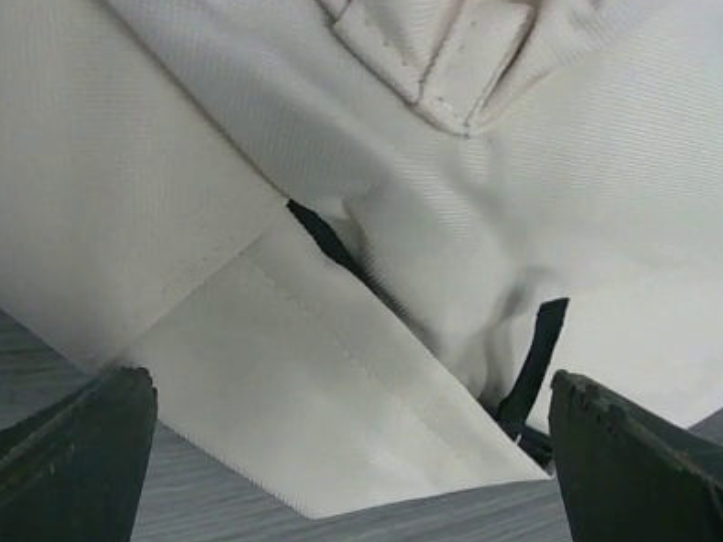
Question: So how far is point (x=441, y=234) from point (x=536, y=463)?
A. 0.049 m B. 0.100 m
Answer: B

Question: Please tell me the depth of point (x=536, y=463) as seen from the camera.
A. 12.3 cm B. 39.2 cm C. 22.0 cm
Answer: C

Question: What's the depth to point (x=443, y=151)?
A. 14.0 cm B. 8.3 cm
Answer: A

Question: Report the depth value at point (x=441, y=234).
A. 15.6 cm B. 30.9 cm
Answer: A

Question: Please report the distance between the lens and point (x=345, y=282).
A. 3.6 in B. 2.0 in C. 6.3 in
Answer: C

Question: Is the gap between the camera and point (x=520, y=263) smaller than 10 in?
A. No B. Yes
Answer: B

